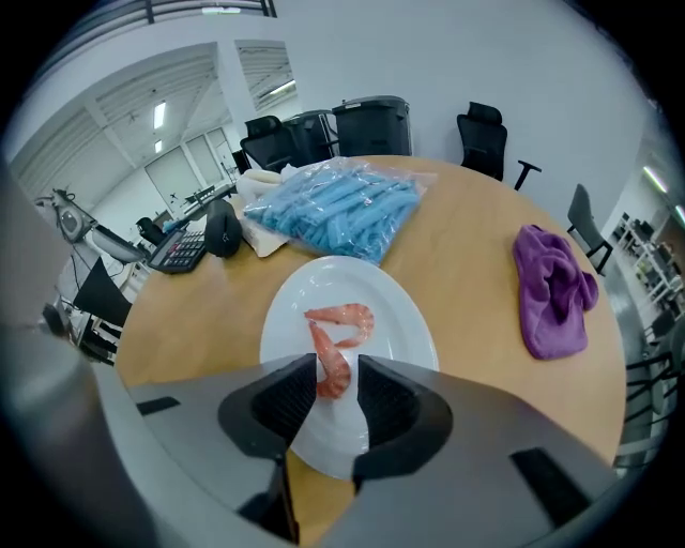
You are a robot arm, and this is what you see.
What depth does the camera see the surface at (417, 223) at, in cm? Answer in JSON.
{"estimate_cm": 20.8}

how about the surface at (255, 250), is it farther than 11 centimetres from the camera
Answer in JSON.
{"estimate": true}

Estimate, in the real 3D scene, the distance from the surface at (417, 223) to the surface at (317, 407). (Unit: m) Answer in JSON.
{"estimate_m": 0.237}

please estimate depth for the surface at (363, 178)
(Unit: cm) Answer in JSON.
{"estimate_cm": 22.4}

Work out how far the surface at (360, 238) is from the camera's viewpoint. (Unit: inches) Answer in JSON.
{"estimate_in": 6.4}

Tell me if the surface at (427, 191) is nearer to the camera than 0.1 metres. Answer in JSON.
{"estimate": false}

